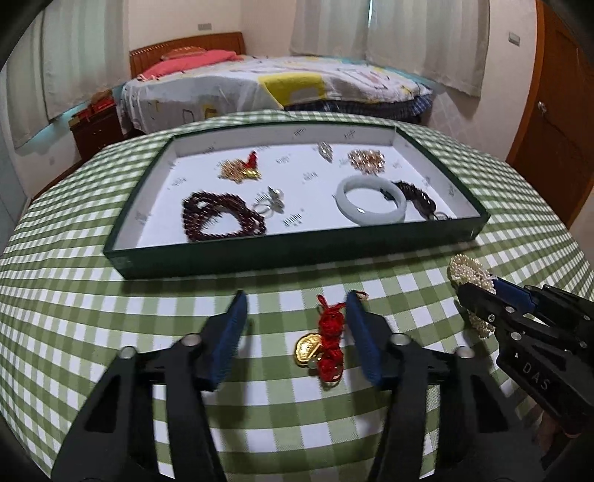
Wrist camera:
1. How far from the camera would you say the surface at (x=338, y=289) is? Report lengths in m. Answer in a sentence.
Looking through the camera, the surface at (x=338, y=289) is about 0.150m away.
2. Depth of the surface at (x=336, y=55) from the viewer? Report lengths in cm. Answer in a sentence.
The range from the camera to the surface at (x=336, y=55) is 139.8cm.
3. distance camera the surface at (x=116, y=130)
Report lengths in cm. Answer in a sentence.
The camera sees the surface at (x=116, y=130) at a depth of 132.7cm.
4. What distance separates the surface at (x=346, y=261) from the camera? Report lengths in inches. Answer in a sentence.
From the lens, the surface at (x=346, y=261) is about 6.6in away.
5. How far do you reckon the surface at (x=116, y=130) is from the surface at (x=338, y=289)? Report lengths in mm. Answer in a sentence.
Measured in 3D, the distance from the surface at (x=116, y=130) to the surface at (x=338, y=289) is 2189mm.
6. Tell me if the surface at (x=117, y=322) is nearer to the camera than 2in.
No
